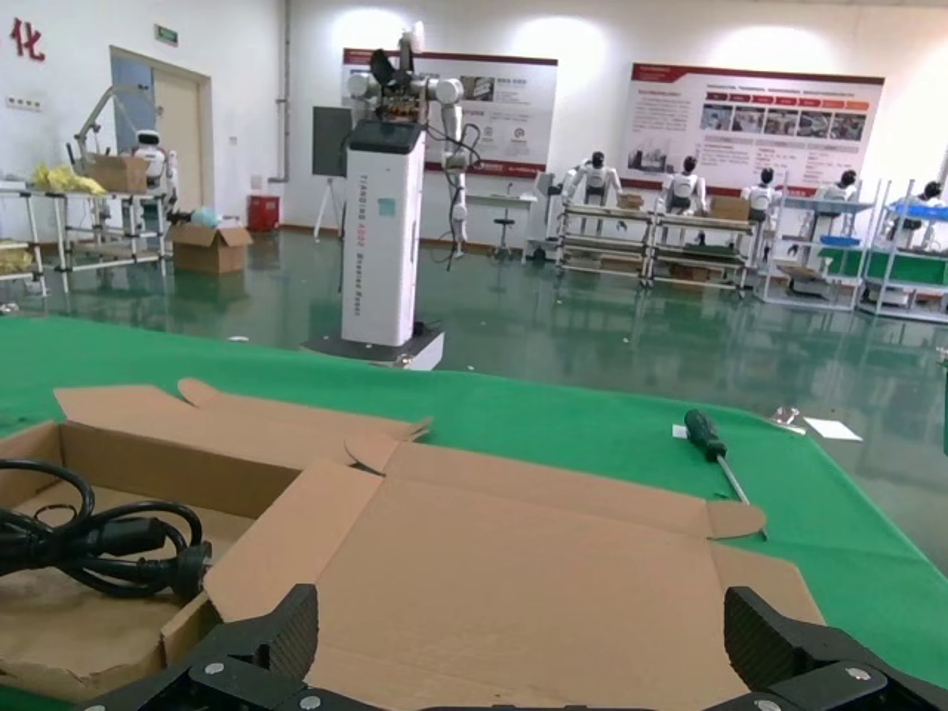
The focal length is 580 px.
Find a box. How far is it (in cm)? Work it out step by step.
Position in the image: (212, 251)
Opposite edges: (176, 247), (245, 251)
Size in pixels = sqrt((245 - 176)^2 + (251 - 247)^2) = 69 px
True size: about 58.8 cm
Depth = focal length * true size / size in pixels = 580 * 58.8 / 69 = 494.3 cm
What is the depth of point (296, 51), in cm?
655.4
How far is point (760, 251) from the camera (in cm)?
584.8
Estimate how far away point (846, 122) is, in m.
5.75
